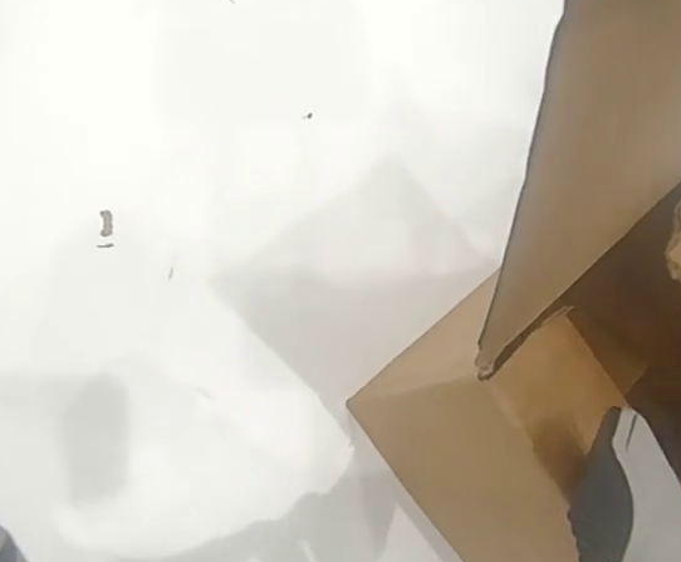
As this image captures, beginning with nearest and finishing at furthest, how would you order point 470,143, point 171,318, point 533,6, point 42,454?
point 42,454 < point 171,318 < point 470,143 < point 533,6

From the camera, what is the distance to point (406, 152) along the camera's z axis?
22.4 cm

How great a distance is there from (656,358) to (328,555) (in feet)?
0.351

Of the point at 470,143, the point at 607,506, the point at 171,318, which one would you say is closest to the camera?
the point at 607,506

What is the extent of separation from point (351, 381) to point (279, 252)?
0.048 metres

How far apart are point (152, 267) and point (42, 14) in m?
0.088

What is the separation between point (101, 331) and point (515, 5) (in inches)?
8.04

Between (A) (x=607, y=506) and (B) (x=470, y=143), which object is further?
(B) (x=470, y=143)

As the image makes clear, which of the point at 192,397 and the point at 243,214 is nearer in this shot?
the point at 192,397

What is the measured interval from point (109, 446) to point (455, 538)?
11.0 cm

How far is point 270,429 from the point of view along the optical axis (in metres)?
0.181

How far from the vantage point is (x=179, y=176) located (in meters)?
0.196

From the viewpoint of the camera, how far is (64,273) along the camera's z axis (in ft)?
0.578

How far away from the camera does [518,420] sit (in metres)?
0.123

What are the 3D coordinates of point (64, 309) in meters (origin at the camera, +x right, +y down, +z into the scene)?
(-0.081, 0.008, 0.173)

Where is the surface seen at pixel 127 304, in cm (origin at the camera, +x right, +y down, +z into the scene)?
(-6.4, 0.7, 17.9)

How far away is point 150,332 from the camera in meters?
0.179

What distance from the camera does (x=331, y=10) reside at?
0.231 m

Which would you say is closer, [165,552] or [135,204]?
[165,552]

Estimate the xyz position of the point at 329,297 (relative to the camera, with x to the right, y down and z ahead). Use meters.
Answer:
(-0.003, 0.006, 0.200)

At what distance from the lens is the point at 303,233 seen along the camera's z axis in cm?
20.3

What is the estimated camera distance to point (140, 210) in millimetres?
189

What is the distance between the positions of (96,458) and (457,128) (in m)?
0.170
